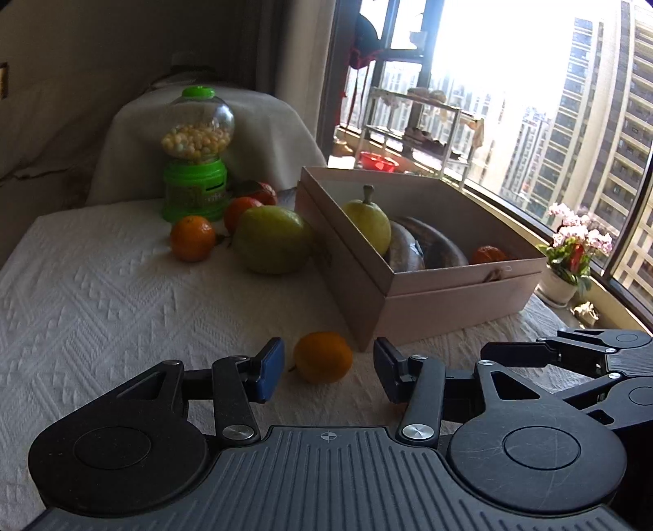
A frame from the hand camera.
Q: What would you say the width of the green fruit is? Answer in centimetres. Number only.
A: 6.6
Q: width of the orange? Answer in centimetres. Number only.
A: 3.5
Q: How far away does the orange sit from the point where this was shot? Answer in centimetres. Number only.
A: 16.7
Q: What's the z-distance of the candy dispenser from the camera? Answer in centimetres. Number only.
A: 28.8
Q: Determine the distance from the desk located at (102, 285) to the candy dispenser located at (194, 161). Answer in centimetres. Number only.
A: 16.0
